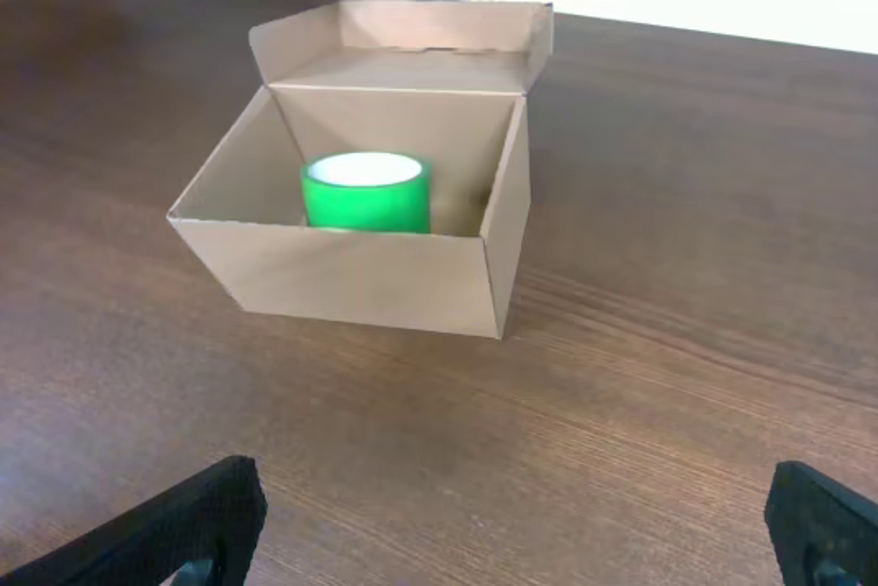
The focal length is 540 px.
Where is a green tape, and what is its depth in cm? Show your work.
Pixel: (365, 188)
Edges: (302, 189), (429, 193)
Size in pixels = sqrt((429 - 302)**2 + (193 - 189)**2) = 127 px
Physical size ~ 8.2 cm
Distance from the camera = focal length * physical size / size in pixels = 540 * 8.2 / 127 = 34.9 cm
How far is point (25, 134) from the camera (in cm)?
54.8
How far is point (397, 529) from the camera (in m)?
0.291
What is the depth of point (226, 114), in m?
0.548
